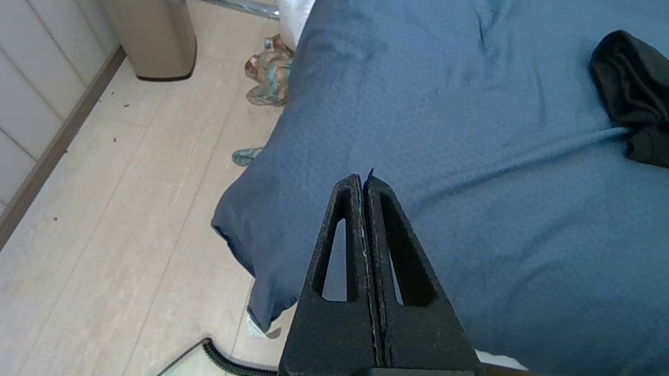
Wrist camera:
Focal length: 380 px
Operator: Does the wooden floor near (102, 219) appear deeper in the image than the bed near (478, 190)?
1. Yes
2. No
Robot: 1.
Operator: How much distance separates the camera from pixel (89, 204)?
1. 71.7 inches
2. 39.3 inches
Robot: 2.
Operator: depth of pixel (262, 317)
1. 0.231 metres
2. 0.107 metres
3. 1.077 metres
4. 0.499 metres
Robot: 4.
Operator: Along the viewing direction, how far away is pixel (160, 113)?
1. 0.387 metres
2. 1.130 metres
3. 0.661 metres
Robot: 2.
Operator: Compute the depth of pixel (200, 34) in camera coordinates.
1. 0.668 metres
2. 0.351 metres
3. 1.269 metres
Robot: 3.
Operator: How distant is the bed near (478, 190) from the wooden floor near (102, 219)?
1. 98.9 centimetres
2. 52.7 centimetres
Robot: 1.
